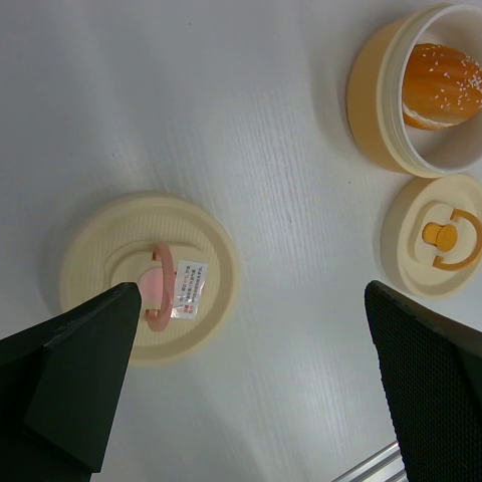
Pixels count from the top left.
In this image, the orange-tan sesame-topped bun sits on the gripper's right.
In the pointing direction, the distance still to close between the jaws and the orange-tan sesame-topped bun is 0.160m.
